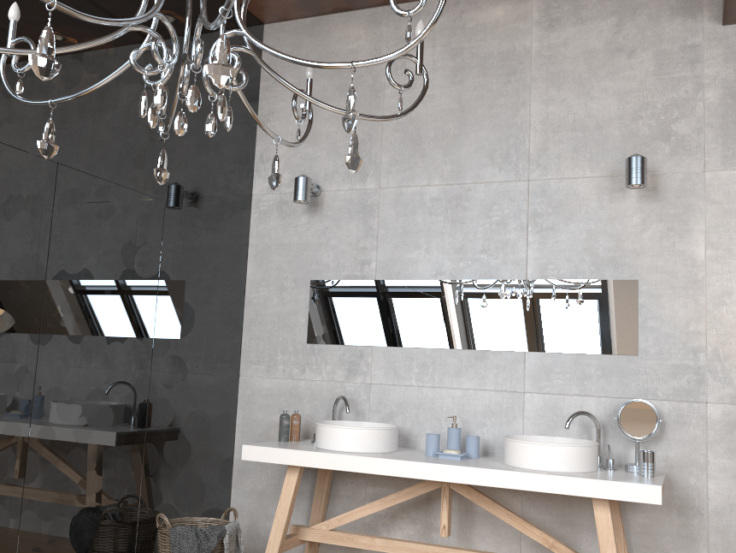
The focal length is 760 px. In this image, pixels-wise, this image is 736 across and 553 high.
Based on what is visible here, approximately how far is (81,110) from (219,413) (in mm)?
1895

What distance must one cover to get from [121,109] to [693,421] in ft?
10.3

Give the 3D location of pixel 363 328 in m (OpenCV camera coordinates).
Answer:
(-0.02, 0.30, 4.34)

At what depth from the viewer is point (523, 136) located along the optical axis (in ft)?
13.6

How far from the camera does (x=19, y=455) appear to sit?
122 inches

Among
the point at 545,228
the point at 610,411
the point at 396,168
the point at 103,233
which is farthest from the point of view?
the point at 396,168

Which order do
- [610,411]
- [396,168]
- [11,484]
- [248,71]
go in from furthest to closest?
1. [248,71]
2. [396,168]
3. [610,411]
4. [11,484]

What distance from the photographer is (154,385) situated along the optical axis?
388 cm

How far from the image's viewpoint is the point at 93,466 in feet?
11.4

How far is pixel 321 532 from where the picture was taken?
157 inches

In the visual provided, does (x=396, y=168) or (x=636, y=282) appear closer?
(x=636, y=282)

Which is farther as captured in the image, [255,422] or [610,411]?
[255,422]

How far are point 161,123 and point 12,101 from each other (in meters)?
0.75

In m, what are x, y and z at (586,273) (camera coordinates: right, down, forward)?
(1.13, -0.02, 3.91)

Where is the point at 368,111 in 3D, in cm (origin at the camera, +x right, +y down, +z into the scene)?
(0, -98, 452)

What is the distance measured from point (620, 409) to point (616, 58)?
71.7 inches

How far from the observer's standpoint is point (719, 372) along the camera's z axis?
11.9 ft

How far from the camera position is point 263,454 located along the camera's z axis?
3.85 m

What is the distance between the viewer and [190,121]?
13.7 ft

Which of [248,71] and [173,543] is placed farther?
[248,71]

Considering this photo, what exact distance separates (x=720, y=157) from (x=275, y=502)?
9.97 ft

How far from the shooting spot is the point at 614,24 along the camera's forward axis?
158 inches

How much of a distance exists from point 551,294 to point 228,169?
79.3 inches
